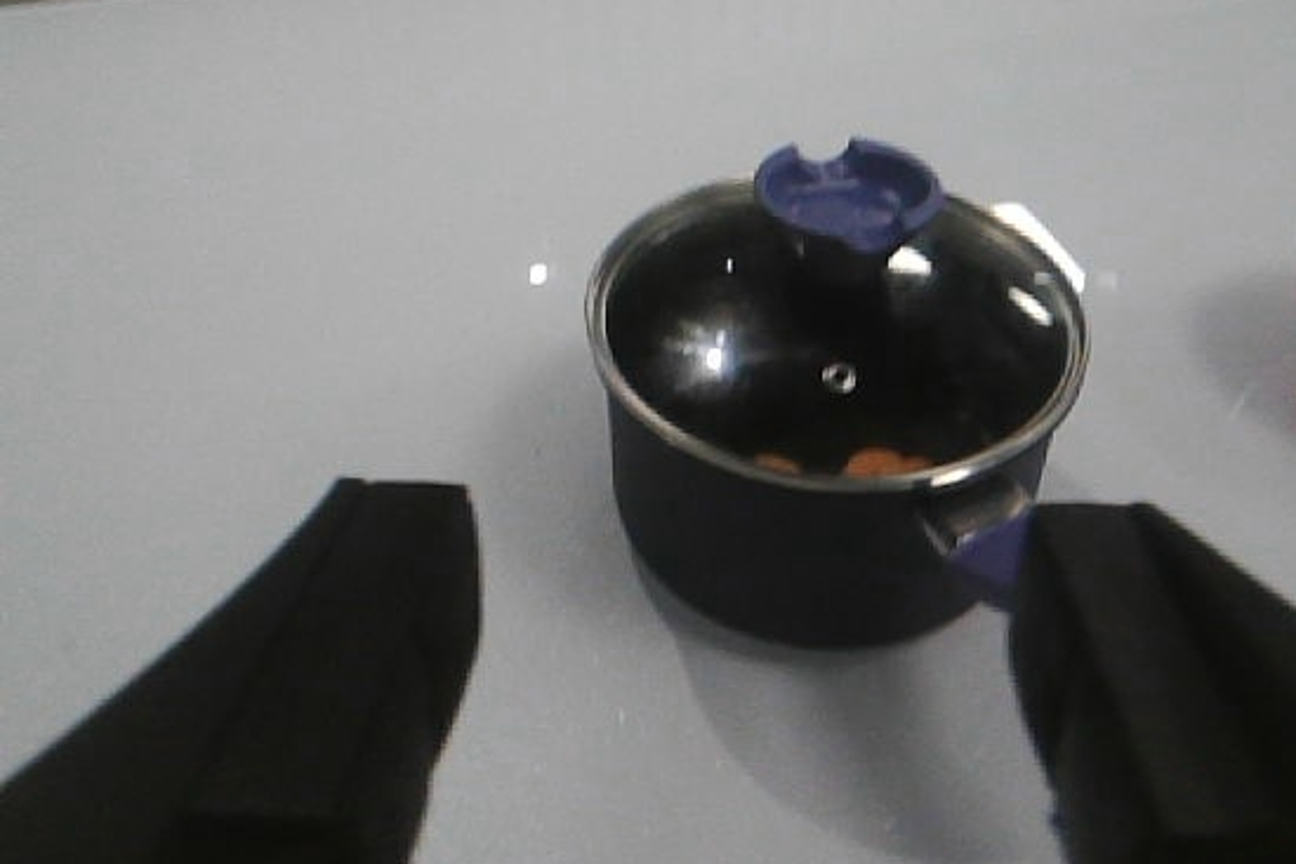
Set the gripper width for the pot: how wide is it (millimeters)? Number only. -> 157
